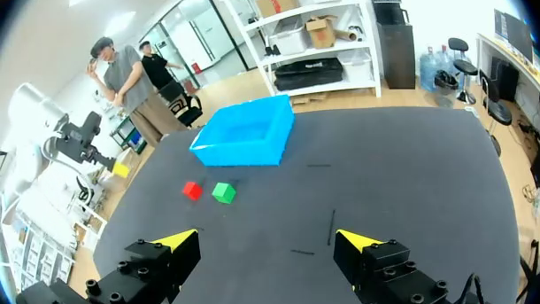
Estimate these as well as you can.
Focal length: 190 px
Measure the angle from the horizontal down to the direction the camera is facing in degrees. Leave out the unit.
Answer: 38
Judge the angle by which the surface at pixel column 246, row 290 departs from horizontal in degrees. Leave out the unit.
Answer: 0
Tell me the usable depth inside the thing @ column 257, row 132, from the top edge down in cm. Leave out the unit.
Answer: 7.1
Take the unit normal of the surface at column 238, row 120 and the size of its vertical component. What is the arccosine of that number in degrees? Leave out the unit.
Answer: 85
